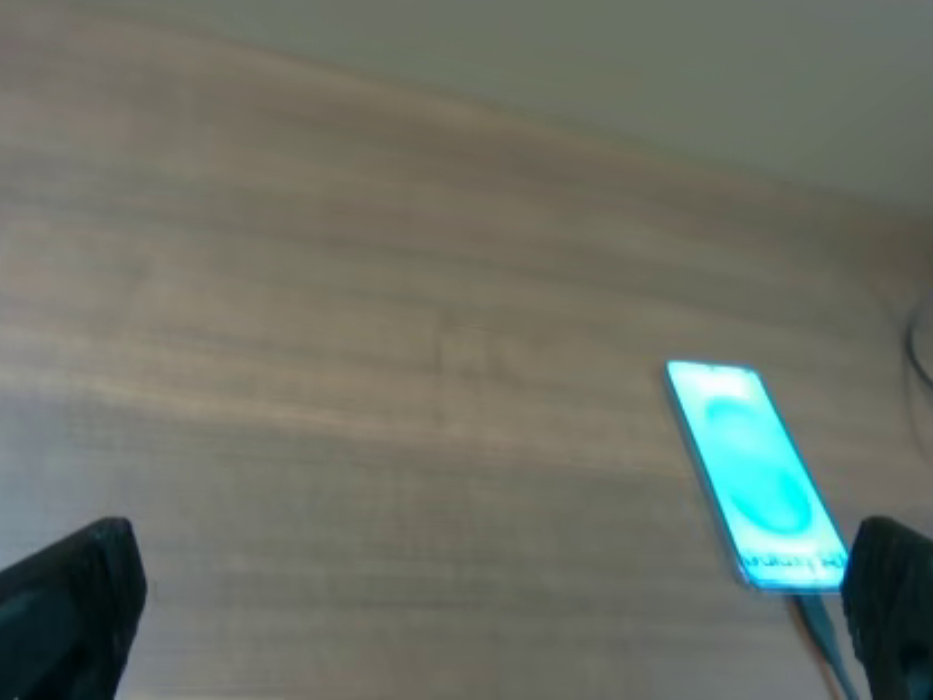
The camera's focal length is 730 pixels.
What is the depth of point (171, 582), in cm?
27.4
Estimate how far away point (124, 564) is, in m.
0.091
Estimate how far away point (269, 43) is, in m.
0.605
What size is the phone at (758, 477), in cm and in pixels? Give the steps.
Actual span ≈ 14.5 cm
Edge pixels: (711, 365), (806, 592)
Span in pixels = √((806 − 711)² + (592 − 365)²) = 246 px
